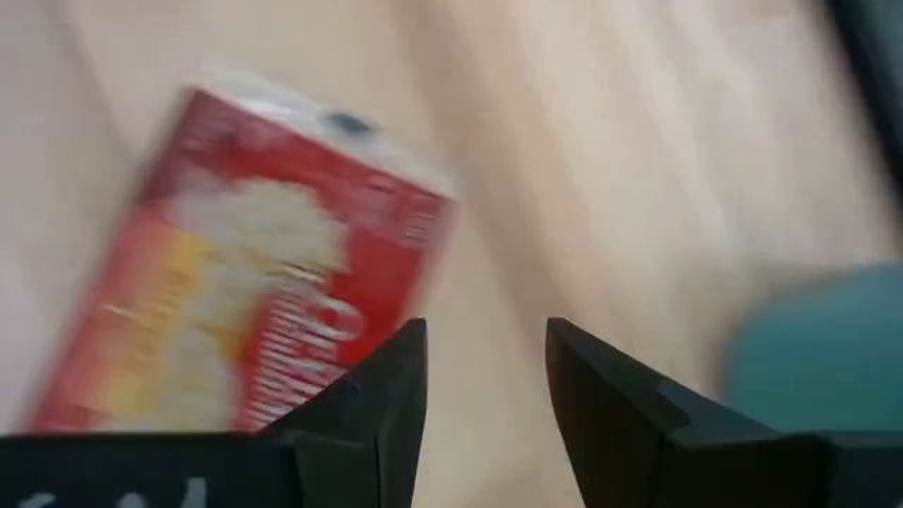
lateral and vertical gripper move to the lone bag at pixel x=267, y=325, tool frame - Left by 7.4 cm and down by 2.4 cm
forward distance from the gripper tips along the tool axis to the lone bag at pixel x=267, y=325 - 4.7 cm
